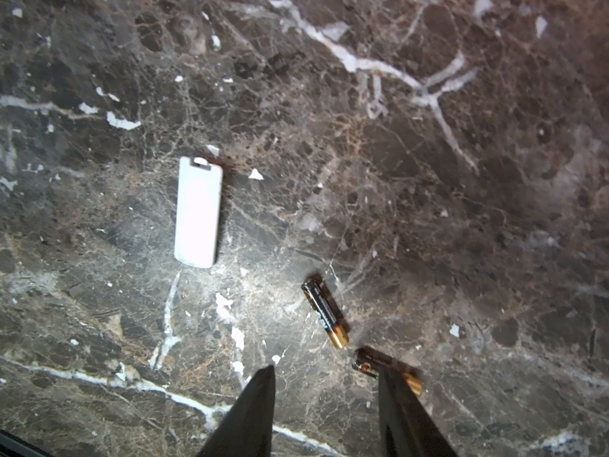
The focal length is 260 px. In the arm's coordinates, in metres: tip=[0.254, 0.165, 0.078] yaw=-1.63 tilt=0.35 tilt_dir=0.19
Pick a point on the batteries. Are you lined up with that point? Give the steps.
Batteries: pixel (325, 312)
Going straight down, the gripper lands at: (331, 314)
Error right in the picture ≈ -0.003 m
Error up in the picture ≈ 0.001 m
Picture right, in the arm's axes = (cos(yaw), sin(yaw)) = (cos(-1.63), sin(-1.63)) = (-0.059, -0.998)
Picture up, in the arm's axes = (-sin(yaw), cos(yaw)) = (0.998, -0.059)
Move = error right × picture right + error up × picture up = -0.003 × (-0.059, -0.998) + 0.001 × (0.998, -0.059) = (0.001, 0.003) m
Target = tip + move = (0.254, 0.165) + (0.001, 0.003) = (0.255, 0.168) m
Distance to move = √(0.001² + 0.003²) = 0.003 m
Lined up (within 0.02 m)? 0.003 < 0.02, so yes
